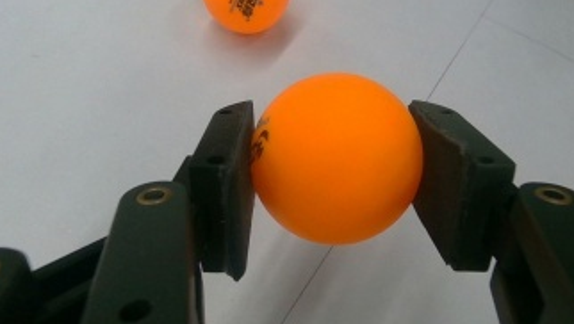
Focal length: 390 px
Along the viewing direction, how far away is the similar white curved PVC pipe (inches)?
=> Can't see any similar white curved PVC pipe.
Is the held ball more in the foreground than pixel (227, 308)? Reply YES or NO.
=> YES.
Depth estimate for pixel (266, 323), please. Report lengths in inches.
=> 5.3
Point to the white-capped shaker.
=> Not in this picture.
